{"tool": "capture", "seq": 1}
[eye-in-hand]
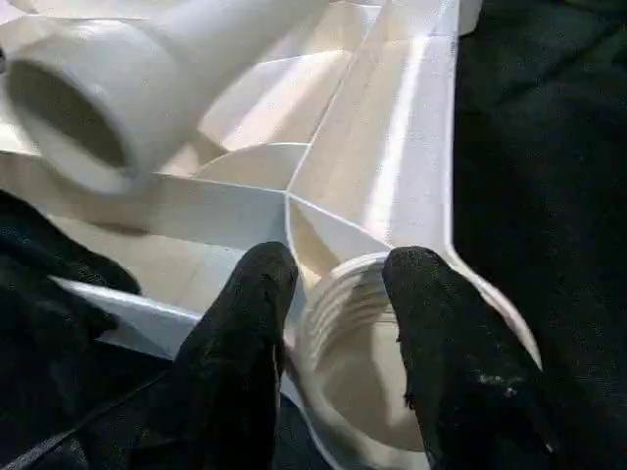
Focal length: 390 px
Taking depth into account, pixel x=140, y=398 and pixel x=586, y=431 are 15 cm apart.
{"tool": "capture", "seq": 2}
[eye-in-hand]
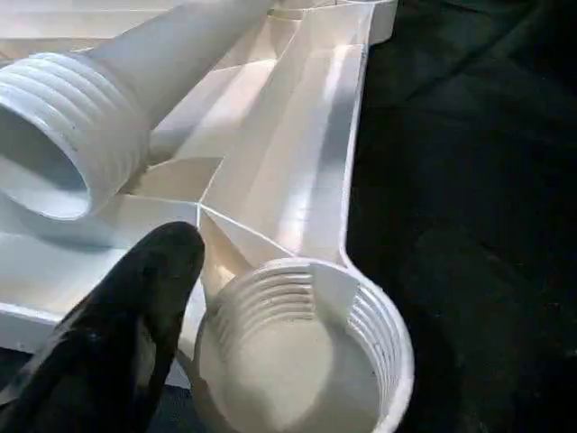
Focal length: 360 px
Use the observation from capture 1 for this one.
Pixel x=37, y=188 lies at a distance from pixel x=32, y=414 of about 11 cm.
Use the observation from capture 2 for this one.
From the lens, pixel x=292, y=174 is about 19 cm away.
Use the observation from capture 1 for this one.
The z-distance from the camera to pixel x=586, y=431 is 12 cm.
